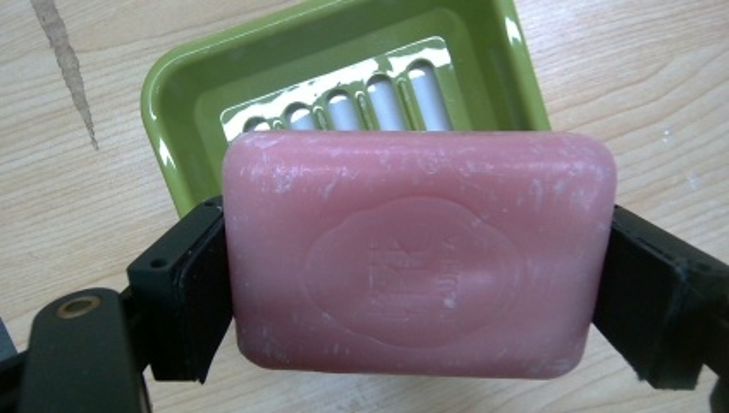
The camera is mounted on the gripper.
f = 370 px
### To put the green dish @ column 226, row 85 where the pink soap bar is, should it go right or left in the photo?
Right

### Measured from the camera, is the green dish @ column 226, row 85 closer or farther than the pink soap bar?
Farther

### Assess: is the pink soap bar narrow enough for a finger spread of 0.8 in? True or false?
False

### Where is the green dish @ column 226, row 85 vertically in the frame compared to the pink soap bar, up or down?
Up

